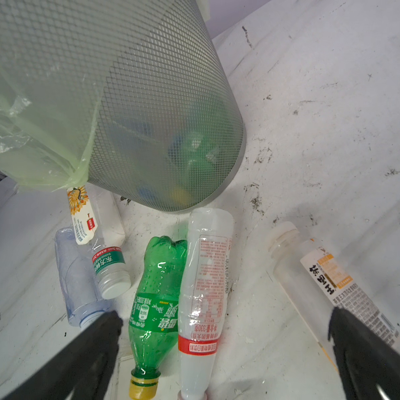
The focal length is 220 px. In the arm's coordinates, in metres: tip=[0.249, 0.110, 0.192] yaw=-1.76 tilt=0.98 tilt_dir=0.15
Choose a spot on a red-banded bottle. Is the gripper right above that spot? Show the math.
Red-banded bottle: at (206, 283)
Where the gripper would land: (299, 315)
Offset right in the picture ≈ -0.084 m
Offset up in the picture ≈ 0.028 m
Picture right, in the arm's axes = (cos(yaw), sin(yaw)) = (cos(-1.76), sin(-1.76)) = (-0.188, -0.982)
Picture up, in the arm's axes = (-sin(yaw), cos(yaw)) = (0.982, -0.188)
Move = offset right * picture right + offset up * picture up = -0.084 * (-0.188, -0.982) + 0.028 * (0.982, -0.188) = (0.043, 0.077) m
Target = tip + move = (0.249, 0.110) + (0.043, 0.077) = (0.292, 0.187) m
Distance to move = sqrt(0.043^2 + 0.077^2) = 0.088 m
Lined up (within 0.02 m)? 0.088 >= 0.02, so no
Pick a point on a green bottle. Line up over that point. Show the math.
Green bottle: at (157, 298)
Where the gripper would land: (299, 315)
Offset right in the picture ≈ -0.145 m
Offset up in the picture ≈ 0.015 m
Picture right, in the arm's axes = (cos(yaw), sin(yaw)) = (cos(-1.76), sin(-1.76)) = (-0.188, -0.982)
Picture up, in the arm's axes = (-sin(yaw), cos(yaw)) = (0.982, -0.188)
Move = offset right * picture right + offset up * picture up = -0.145 * (-0.188, -0.982) + 0.015 * (0.982, -0.188) = (0.042, 0.140) m
Target = tip + move = (0.249, 0.110) + (0.042, 0.140) = (0.291, 0.250) m
Distance to move = sqrt(0.042^2 + 0.140^2) = 0.146 m
Already lined up (within 0.02 m)? 0.146 >= 0.02, so no
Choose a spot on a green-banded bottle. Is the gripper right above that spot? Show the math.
Green-banded bottle: at (109, 263)
Where the gripper would land: (299, 315)
Offset right in the picture ≈ -0.249 m
Offset up in the picture ≈ 0.059 m
Picture right, in the arm's axes = (cos(yaw), sin(yaw)) = (cos(-1.76), sin(-1.76)) = (-0.188, -0.982)
Picture up, in the arm's axes = (-sin(yaw), cos(yaw)) = (0.982, -0.188)
Move = offset right * picture right + offset up * picture up = -0.249 * (-0.188, -0.982) + 0.059 * (0.982, -0.188) = (0.105, 0.233) m
Target = tip + move = (0.249, 0.110) + (0.105, 0.233) = (0.354, 0.343) m
Distance to move = sqrt(0.105^2 + 0.233^2) = 0.256 m
Lined up (within 0.02 m)? 0.256 >= 0.02, so no
